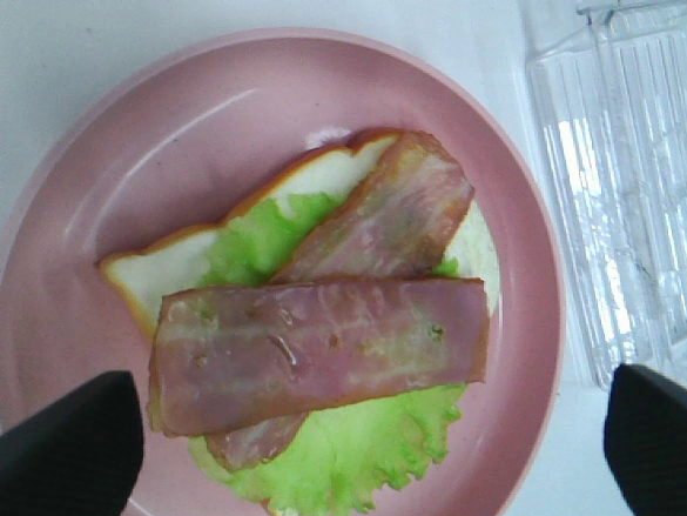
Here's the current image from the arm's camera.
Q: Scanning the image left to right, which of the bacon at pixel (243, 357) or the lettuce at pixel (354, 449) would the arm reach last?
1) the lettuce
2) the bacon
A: 1)
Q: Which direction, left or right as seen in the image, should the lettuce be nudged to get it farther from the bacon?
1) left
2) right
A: 2)
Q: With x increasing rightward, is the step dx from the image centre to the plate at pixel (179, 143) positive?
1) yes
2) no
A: 2)
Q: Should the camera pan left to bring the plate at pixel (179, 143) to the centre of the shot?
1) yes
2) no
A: 1)
